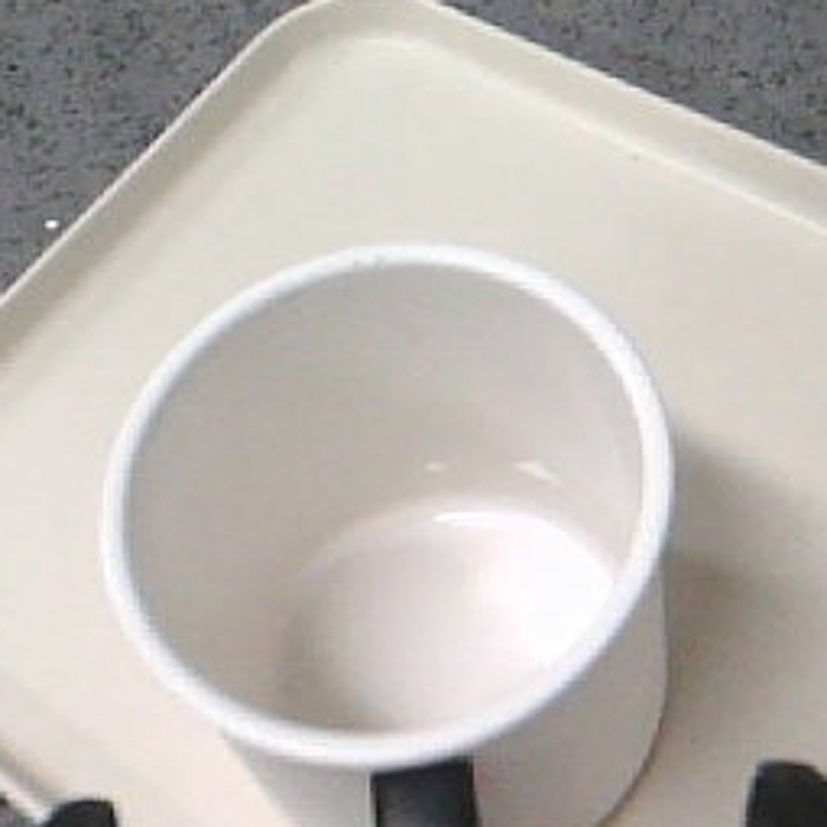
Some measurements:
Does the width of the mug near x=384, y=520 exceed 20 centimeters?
No.
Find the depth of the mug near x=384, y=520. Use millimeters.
352 millimeters.
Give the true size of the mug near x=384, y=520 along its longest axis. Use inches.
4.6 inches.
